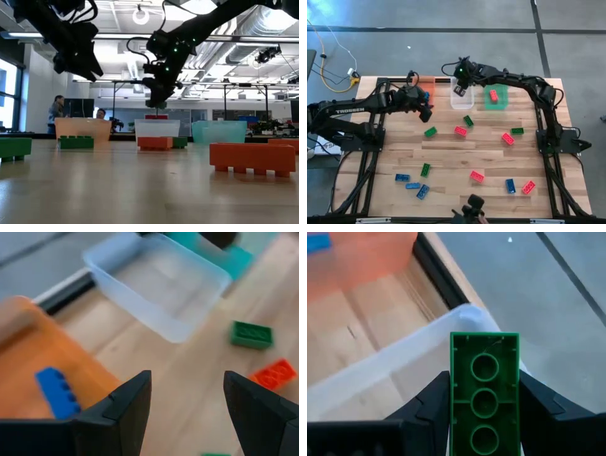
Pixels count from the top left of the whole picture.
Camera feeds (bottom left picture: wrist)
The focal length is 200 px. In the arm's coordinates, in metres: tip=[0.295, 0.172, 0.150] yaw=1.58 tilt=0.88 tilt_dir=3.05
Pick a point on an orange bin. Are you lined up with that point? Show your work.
Orange bin: at (28, 365)
Spot straight below the gripper: (165, 426)
Error right in the image: about -0.182 m
Error up in the image: about 0.071 m
Image right, in the arm's axes = (cos(yaw), sin(yaw)) = (cos(1.58), sin(1.58)) = (-0.009, 1.000)
Image up, in the arm's axes = (-sin(yaw), cos(yaw)) = (-1.000, -0.009)
Move = error right * image right + error up * image up = -0.182 * (-0.009, 1.000) + 0.071 * (-1.000, -0.009) = (-0.069, -0.183) m
New position = tip + move = (0.295, 0.172) + (-0.069, -0.183) = (0.226, -0.011) m
Length of the move = sqrt((-0.069)^2 + (-0.183)^2) = 0.196 m
Lined up (within 0.02 m)? 0.196 >= 0.02, so no
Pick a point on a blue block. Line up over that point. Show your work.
Blue block: at (60, 393)
Spot straight below the gripper: (165, 426)
Error right in the image: about -0.121 m
Error up in the image: about 0.027 m
Image right, in the arm's axes = (cos(yaw), sin(yaw)) = (cos(1.58), sin(1.58)) = (-0.009, 1.000)
Image up, in the arm's axes = (-sin(yaw), cos(yaw)) = (-1.000, -0.009)
Move = error right * image right + error up * image up = -0.121 * (-0.009, 1.000) + 0.027 * (-1.000, -0.009) = (-0.026, -0.121) m
New position = tip + move = (0.295, 0.172) + (-0.026, -0.121) = (0.269, 0.051) m
Length of the move = sqrt((-0.026)^2 + (-0.121)^2) = 0.124 m
Lined up before moving (within 0.02 m)? 0.124 >= 0.02, so no
